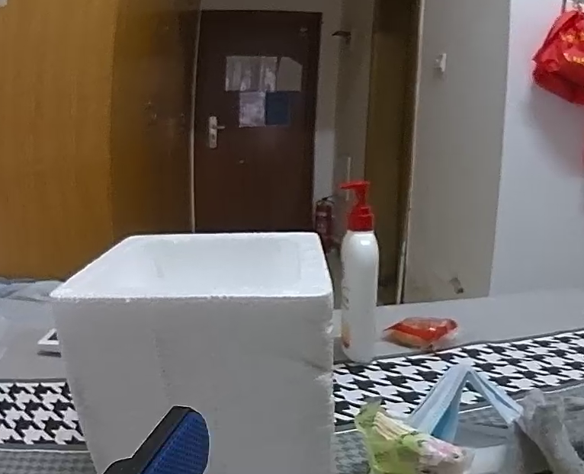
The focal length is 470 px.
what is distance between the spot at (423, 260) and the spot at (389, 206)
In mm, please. 938
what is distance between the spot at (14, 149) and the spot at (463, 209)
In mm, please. 1642
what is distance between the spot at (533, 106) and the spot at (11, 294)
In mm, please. 1852
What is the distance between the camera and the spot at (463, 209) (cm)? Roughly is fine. 171
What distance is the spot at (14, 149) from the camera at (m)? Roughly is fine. 1.34
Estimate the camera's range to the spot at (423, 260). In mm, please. 2129
